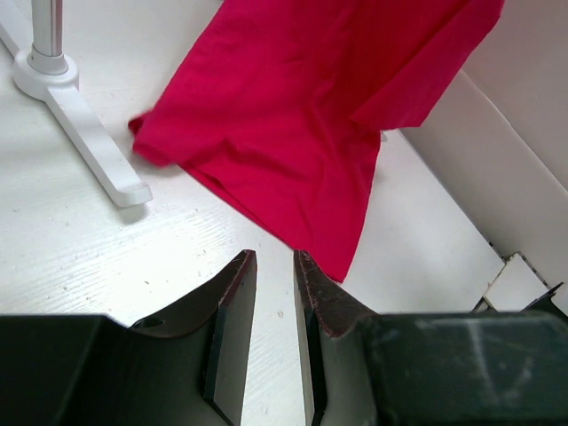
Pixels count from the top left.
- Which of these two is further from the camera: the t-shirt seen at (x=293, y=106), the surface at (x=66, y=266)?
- The t-shirt seen at (x=293, y=106), I'd say.
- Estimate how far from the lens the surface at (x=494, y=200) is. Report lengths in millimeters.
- Approximately 674 millimeters.
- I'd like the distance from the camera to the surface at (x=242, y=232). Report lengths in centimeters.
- Roughly 40.4 centimeters from the viewpoint.
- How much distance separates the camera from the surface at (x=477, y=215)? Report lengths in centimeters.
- The surface at (x=477, y=215) sits about 70.5 centimeters away.
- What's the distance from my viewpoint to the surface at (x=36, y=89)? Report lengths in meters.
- The camera is 0.353 meters from the surface at (x=36, y=89).
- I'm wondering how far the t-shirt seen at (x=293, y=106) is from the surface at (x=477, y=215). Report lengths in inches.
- The distance is about 17.3 inches.
